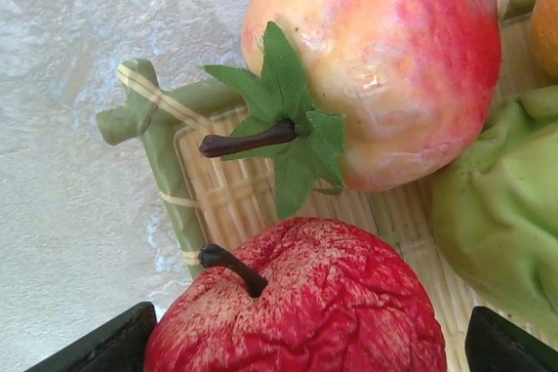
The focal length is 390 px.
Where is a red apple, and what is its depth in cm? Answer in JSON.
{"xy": [294, 305], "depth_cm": 7.0}
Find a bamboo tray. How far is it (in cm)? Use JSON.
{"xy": [219, 192], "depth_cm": 11.5}
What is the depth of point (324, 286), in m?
0.073
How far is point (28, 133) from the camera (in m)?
0.127
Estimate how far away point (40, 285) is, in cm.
12.9
